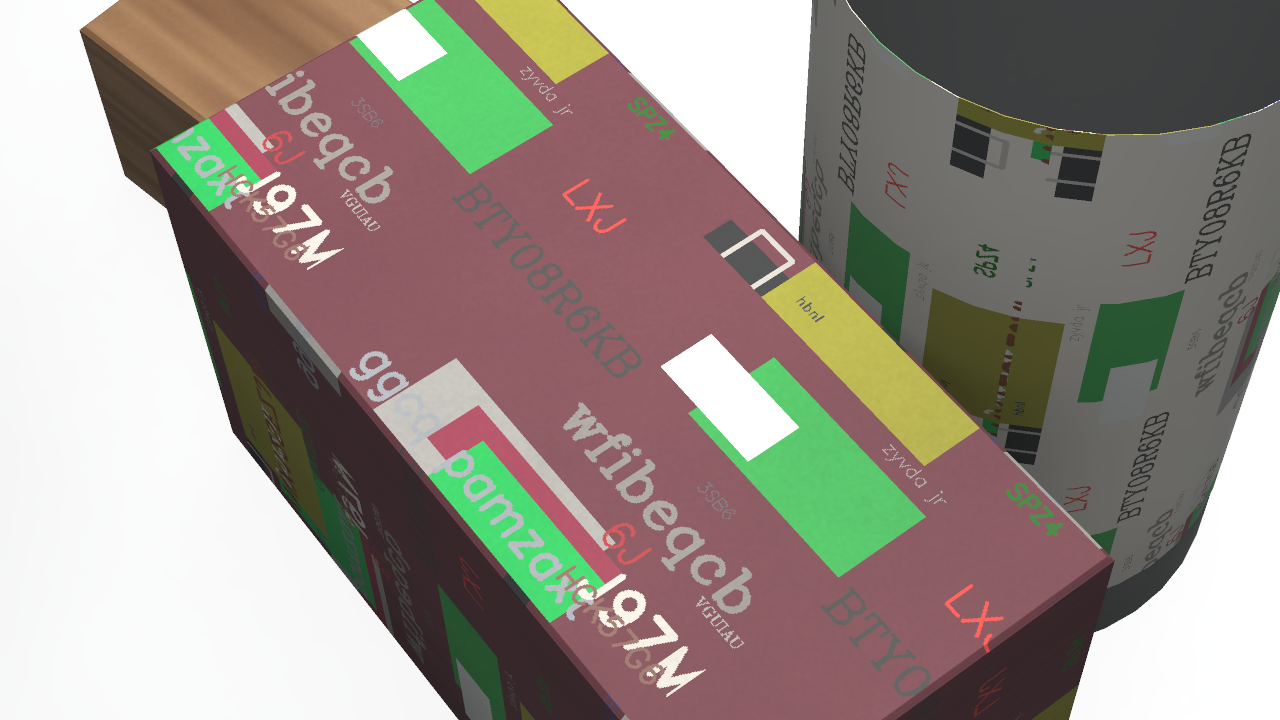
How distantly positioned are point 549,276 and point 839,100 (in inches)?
2.00

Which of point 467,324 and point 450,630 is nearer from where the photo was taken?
point 467,324

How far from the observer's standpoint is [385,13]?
41.4 centimetres

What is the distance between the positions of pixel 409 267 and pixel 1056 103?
0.10 metres

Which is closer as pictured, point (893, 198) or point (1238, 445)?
point (893, 198)

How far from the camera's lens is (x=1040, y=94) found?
0.28 meters

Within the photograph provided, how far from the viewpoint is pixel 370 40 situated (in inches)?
14.30

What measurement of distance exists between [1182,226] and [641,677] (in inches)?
3.40

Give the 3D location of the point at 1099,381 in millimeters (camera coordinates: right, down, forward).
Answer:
(61, 3, 328)

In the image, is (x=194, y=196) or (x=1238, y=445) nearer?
(x=194, y=196)

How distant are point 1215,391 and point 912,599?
6.3cm

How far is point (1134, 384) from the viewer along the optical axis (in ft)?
1.08

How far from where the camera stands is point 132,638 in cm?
39.6

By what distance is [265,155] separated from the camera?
1.154 ft

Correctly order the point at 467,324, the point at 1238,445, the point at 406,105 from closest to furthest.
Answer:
the point at 467,324 < the point at 406,105 < the point at 1238,445

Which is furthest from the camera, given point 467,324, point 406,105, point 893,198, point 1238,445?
point 1238,445

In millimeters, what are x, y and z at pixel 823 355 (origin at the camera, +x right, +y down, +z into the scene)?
(25, -1, 331)

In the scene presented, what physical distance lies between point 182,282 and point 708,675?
0.17 meters

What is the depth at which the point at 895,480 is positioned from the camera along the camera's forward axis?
0.32m

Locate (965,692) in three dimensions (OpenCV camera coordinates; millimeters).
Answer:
(41, 42, 312)

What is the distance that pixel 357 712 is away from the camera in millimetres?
388

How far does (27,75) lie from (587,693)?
0.21m

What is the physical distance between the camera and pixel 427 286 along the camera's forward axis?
338 mm
